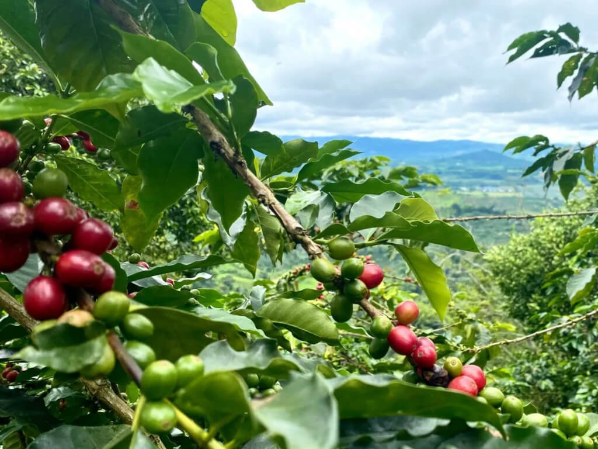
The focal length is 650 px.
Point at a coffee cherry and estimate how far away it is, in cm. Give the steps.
Location: (80, 269)
Edges: (56, 266), (105, 272)
Apparent size = sqrt((105 - 56)^2 + (272 - 266)^2) = 49 px
Real size ≈ 1.5 cm
Depth = focal length * real size / apparent size = 650 * 1.5 / 49 = 19.9 cm
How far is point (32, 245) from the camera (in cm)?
21.5
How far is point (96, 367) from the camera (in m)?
0.19
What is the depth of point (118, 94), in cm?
21.2
